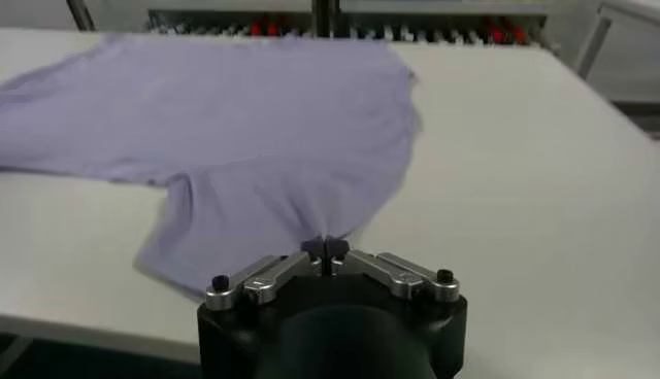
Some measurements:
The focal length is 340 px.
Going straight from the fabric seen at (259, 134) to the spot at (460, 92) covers 0.273 meters.
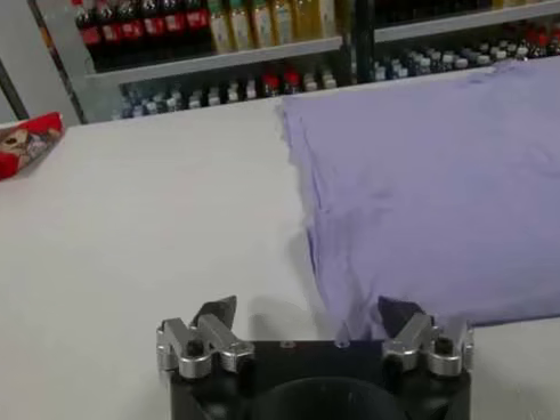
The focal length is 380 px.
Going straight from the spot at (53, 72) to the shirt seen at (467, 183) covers 2.132 meters.
